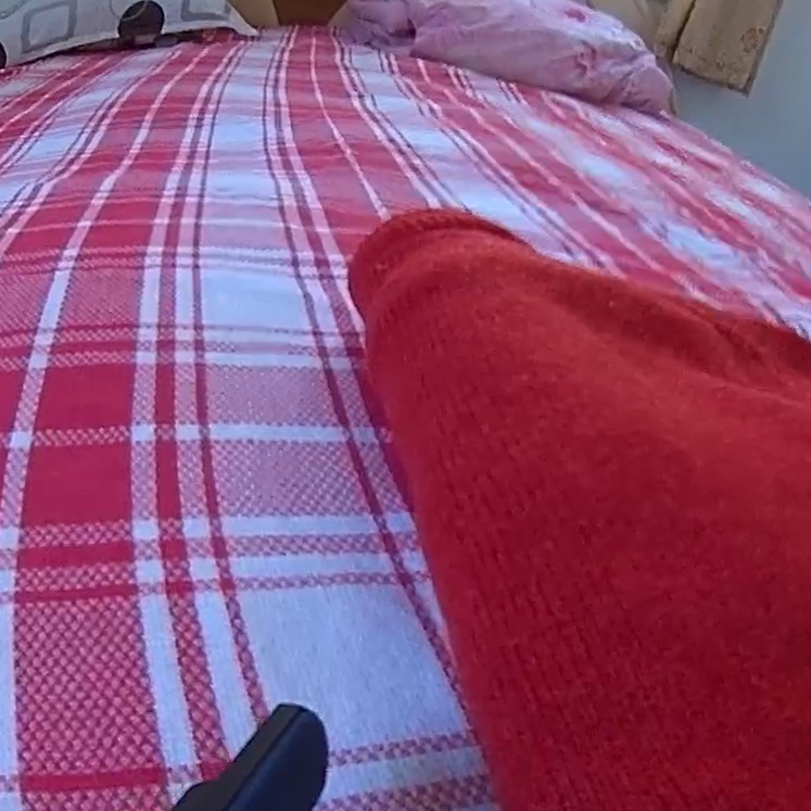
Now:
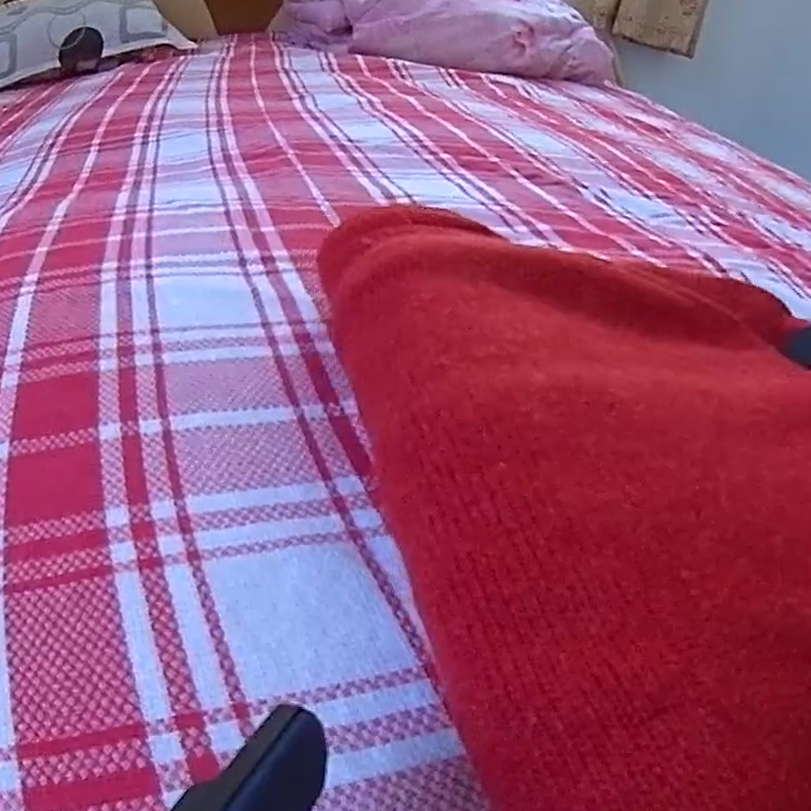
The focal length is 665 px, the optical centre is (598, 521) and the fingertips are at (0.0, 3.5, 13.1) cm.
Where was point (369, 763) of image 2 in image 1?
out of view
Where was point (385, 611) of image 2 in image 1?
[435, 667]
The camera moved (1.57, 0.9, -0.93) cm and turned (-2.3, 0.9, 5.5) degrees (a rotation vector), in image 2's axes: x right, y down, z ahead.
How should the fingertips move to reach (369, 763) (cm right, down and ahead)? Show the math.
Same point in image 1: out of view, so can't triangulate
Depth by eye ≈ 12.7 cm
Right of the camera ≈ -4.8 cm
Down from the camera ≈ 5.1 cm
From the fingertips = (right, down, depth) - fingertips = (-4.8, 5.1, 12.7) - (0.0, 3.5, 13.1) = (-4.8, 1.6, -0.4) cm
Between the fingers? maybe
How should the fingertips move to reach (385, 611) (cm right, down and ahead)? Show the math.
Same point in image 1: (435, 667)
Lens distortion: small
Corrected for the turn = (435, 667) rotated by (2.3, -0.9, -5.5) degrees = (439, 655)
Parallax in x = 439 - 385 = 54 px
Pixels from centre = 439 - 598 = -159 px
Depth = (focal length · move right - pixels from centre · move ahead) / parallax = (665 · 1.57 - (-159) · (-0.93)) / 54 = (1044.05 - 147.87) / 54 = 896.18 / 54 = 16.6 cm
Right of the camera ≈ -5.5 cm
Down from the camera ≈ 2.3 cm
From the fingertips = (right, down, depth) - fingertips = (-5.5, 2.3, 16.6) - (0.0, 3.5, 13.1) = (-5.5, -1.2, 3.5) cm
Between the fingers? no
